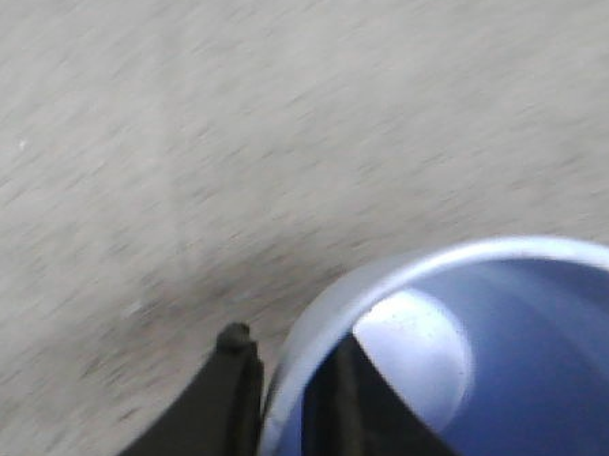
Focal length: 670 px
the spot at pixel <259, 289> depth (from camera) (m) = 0.282
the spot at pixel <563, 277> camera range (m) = 0.132
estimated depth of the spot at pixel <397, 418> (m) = 0.087
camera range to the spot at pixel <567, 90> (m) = 0.319
